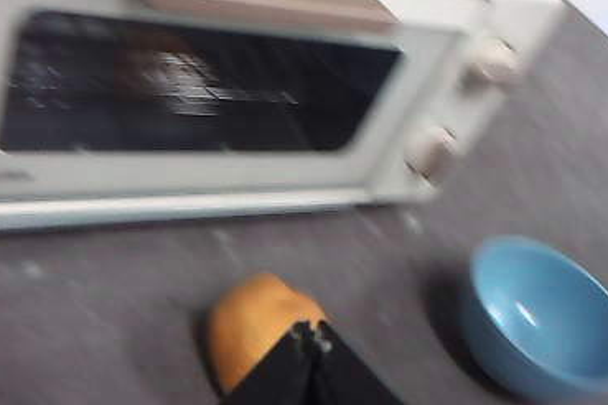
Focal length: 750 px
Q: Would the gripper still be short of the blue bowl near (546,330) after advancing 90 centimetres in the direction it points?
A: no
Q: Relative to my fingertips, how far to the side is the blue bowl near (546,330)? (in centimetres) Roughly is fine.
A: To line the gripper up with the blue bowl near (546,330), it needs to move 16 centimetres to the right.
